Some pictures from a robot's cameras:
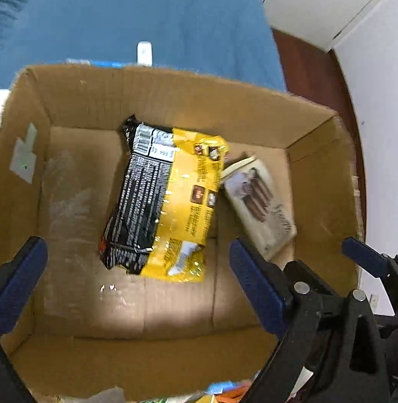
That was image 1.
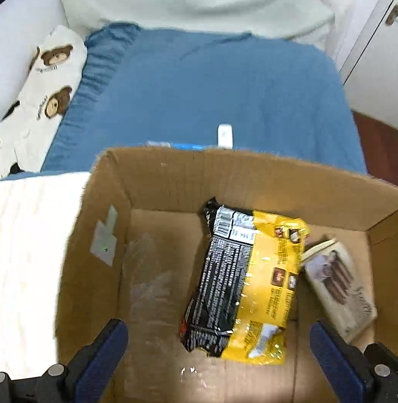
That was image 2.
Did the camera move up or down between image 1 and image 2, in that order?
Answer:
up
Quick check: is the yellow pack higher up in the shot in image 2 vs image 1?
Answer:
no
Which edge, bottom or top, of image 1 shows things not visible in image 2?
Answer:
bottom
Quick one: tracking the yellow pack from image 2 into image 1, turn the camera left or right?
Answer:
left
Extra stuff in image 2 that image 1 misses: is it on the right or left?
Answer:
left
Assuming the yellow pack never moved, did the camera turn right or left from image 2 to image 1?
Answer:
right
